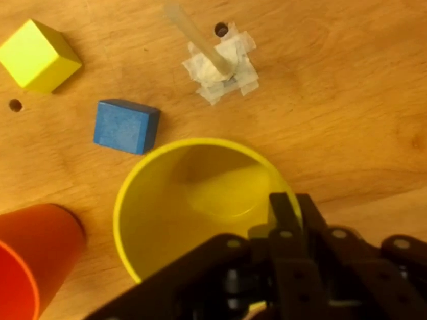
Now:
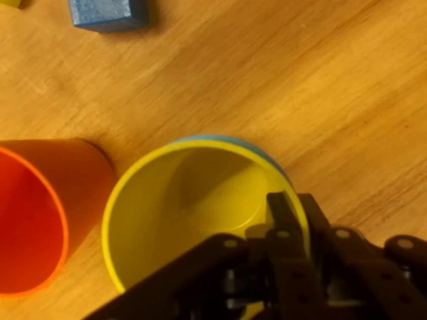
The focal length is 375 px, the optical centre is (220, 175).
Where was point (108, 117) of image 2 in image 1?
[95, 200]
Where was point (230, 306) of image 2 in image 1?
on the gripper
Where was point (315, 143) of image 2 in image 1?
hidden
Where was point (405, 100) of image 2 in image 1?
hidden
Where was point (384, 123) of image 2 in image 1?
hidden
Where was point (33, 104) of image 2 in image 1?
[35, 166]
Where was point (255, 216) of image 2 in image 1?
out of view
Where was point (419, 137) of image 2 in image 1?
hidden
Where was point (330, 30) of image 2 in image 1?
hidden
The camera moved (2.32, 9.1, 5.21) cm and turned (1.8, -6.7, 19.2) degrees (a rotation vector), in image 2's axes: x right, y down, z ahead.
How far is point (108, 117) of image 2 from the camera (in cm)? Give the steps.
Same point in image 1: (95, 200)
Lens distortion: small
With the camera's turn undone = (95, 200) rotated by (-1.8, 6.7, -19.2) degrees = (157, 242)
Shift in y = 242 - 117 = 125 px
Pixels from centre = 242 - 175 = 67 px
Depth = (focal length * move down - pixels from centre * move ahead) / shift = (375 * 9.1 - 67 * 5.21) / 125 = (3412.5 - 349.07) / 125 = 3063.43 / 125 = 24.5 cm
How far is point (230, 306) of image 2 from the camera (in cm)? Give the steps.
Same point in image 1: it moves with the camera, so can't triangulate
Depth: about 12.3 cm
